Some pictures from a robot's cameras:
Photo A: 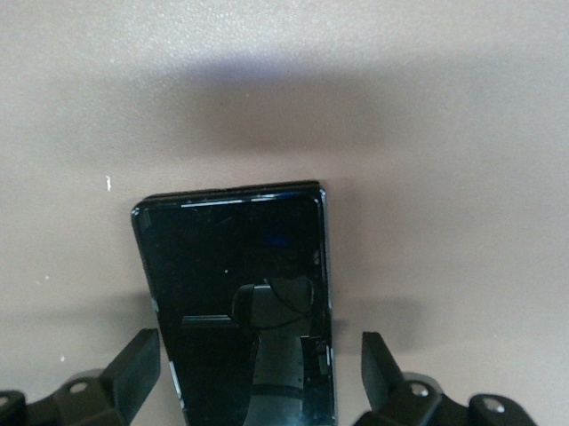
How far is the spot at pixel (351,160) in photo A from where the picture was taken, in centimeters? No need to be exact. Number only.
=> 13
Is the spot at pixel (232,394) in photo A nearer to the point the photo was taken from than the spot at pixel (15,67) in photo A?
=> no
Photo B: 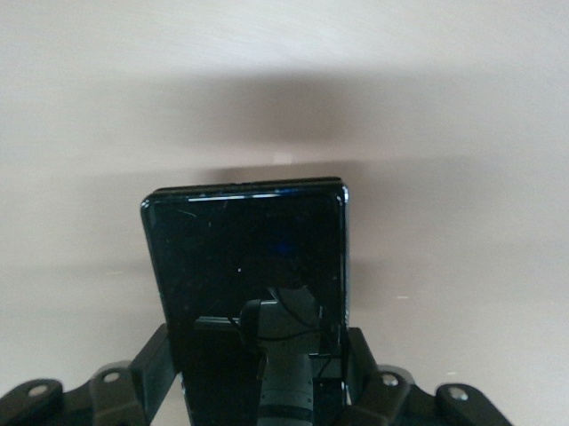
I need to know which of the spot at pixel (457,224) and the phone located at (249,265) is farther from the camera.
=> spot at pixel (457,224)
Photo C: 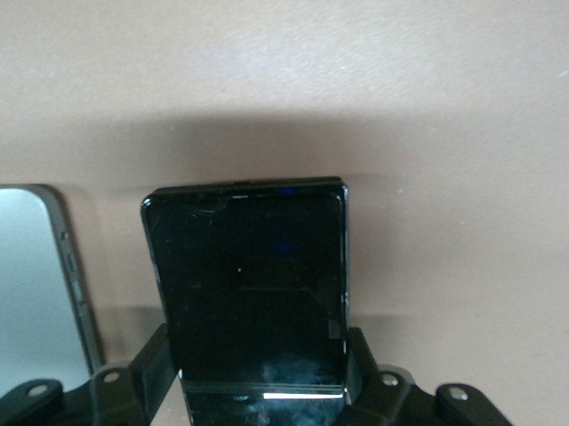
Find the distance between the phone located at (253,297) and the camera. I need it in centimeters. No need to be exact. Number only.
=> 13
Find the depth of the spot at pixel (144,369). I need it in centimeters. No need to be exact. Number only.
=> 12
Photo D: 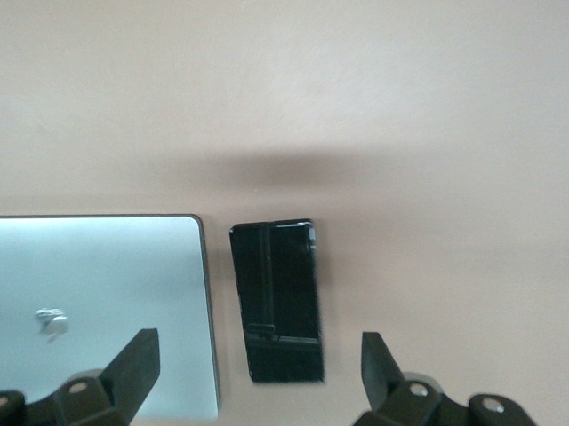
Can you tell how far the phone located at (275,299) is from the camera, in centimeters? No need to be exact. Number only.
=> 30
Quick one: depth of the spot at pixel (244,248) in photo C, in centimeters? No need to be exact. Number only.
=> 12
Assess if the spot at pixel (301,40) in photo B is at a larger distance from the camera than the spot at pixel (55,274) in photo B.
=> no
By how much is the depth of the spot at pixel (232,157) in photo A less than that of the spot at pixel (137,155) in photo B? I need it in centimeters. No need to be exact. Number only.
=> 4
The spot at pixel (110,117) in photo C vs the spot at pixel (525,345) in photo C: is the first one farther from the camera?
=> no
